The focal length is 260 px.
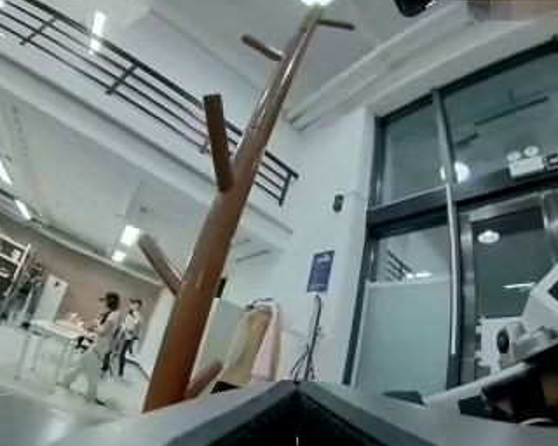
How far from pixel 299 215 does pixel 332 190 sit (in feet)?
1.993

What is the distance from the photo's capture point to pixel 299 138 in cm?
485.3

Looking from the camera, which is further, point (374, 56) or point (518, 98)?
point (374, 56)

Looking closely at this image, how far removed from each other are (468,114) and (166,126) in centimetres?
371.6

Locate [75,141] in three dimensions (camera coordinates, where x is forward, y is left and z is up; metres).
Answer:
(2.527, 2.252, 0.949)

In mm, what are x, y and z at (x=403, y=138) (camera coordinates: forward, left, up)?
(3457, -1740, 1231)

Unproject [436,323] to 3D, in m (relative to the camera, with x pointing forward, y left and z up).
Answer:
(1.861, -1.309, -0.811)

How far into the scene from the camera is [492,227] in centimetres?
186.2

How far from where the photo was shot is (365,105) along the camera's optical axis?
3799 mm

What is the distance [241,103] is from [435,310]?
3960 mm

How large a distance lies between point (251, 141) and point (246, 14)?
445.0 centimetres

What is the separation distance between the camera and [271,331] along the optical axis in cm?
204.0

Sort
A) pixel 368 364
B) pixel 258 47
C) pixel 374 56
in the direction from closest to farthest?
1. pixel 258 47
2. pixel 368 364
3. pixel 374 56

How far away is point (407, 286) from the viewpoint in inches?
88.72

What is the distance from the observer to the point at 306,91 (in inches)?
177.63

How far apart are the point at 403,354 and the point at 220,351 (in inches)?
87.84

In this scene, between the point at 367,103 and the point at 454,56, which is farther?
the point at 367,103

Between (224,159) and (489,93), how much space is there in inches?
150.55

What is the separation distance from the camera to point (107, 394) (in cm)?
331.7

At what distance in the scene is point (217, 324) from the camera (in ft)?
10.461

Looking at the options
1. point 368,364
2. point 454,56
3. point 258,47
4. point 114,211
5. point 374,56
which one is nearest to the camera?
point 258,47

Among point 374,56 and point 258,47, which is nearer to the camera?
point 258,47

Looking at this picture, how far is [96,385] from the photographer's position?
296.7 centimetres
